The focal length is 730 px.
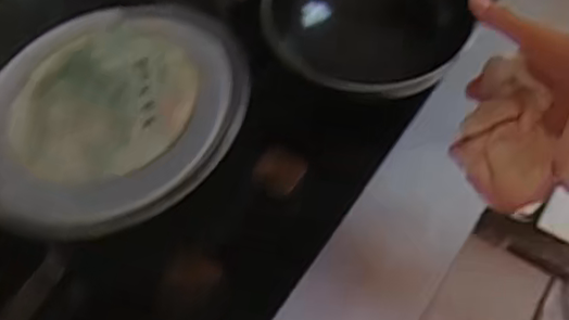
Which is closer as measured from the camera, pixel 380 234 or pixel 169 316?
pixel 169 316

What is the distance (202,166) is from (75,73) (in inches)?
6.00

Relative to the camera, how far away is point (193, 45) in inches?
26.01

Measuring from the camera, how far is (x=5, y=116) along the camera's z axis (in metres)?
0.626

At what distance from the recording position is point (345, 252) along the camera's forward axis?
26.26 inches

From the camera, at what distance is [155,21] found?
0.693 metres

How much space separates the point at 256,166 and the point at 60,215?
0.512 feet

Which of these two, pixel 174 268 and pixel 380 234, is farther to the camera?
pixel 380 234

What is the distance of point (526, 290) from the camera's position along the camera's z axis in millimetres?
980

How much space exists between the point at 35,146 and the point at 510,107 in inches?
15.16

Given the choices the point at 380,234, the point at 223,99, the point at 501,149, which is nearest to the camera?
the point at 501,149

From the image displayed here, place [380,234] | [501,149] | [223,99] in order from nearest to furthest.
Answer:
[501,149]
[223,99]
[380,234]

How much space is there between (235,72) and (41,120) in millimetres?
167

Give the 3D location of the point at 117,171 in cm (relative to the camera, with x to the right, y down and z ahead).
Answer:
(-13.1, 0.8, 58.8)

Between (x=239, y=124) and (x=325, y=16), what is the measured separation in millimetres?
132

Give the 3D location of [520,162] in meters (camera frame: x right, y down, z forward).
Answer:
(0.187, 0.002, 0.567)

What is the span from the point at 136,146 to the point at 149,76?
0.238 ft

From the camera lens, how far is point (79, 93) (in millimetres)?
632

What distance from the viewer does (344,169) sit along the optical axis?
630mm

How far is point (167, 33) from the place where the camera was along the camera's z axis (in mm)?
678

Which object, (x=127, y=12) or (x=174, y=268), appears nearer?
(x=174, y=268)

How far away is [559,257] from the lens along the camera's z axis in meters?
0.722

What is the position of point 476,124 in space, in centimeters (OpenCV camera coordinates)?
(15.4, -2.9, 57.3)
